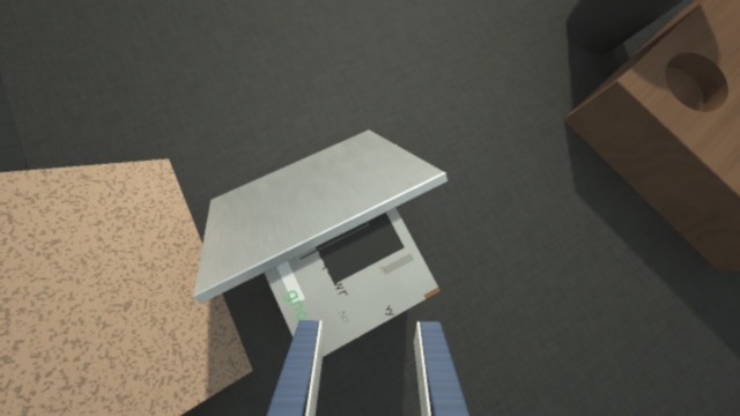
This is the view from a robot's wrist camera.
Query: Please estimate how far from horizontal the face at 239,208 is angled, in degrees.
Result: ~50 degrees
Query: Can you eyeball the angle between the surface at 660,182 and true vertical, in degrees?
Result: ~0 degrees
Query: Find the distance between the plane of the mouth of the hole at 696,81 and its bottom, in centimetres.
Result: ~1.4cm
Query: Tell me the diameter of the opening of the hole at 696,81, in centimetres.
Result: ~4.2cm
